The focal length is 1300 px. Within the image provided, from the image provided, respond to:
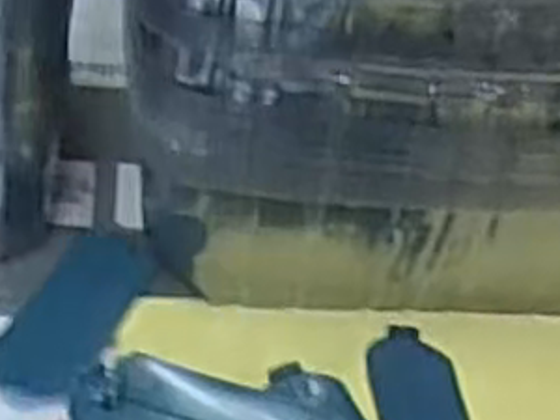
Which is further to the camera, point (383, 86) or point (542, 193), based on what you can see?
point (542, 193)

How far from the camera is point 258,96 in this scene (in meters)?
0.391

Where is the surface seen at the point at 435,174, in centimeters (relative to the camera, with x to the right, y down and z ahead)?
(4.9, -1.1, 41.3)

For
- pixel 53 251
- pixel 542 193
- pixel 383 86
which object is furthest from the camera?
pixel 53 251

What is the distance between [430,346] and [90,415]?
123mm

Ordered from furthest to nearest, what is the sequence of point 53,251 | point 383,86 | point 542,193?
1. point 53,251
2. point 542,193
3. point 383,86

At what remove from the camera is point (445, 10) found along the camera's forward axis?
37.0 cm

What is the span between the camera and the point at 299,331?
459 mm

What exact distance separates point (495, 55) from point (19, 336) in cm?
18.4

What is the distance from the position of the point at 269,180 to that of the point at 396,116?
47 mm

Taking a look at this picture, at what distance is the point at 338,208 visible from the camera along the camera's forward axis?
0.424m

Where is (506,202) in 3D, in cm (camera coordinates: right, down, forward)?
(7.3, -0.2, 42.6)

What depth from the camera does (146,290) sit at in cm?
46.8

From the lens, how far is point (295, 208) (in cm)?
42.3

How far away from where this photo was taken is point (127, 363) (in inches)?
16.74

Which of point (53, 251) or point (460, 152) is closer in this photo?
point (460, 152)

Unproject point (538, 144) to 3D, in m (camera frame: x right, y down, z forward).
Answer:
(0.080, -0.020, 0.409)

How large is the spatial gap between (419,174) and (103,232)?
0.433 feet

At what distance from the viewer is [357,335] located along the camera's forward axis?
46.0cm

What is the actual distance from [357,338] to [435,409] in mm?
38

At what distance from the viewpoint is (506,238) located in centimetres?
43.7

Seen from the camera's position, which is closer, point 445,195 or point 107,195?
point 445,195

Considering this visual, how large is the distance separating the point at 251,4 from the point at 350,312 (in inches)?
5.62
